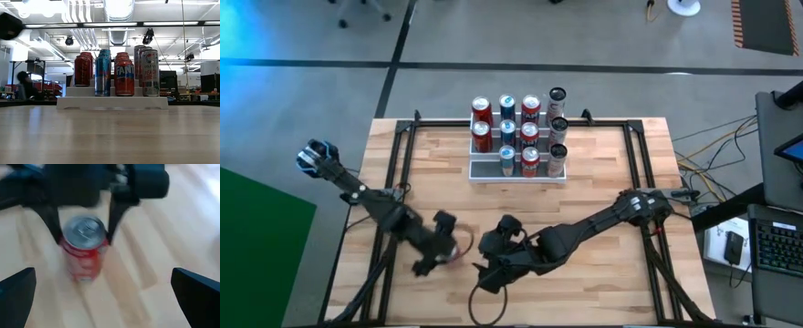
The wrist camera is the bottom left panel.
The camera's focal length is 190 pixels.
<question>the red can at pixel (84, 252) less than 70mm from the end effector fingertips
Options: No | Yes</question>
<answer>No</answer>
